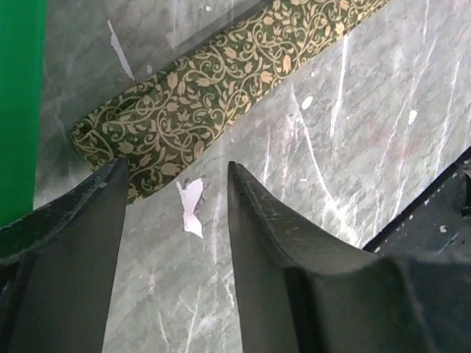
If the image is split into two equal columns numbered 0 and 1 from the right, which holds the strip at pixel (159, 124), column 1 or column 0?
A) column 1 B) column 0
A

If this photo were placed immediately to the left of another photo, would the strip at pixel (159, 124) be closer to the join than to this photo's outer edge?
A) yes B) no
B

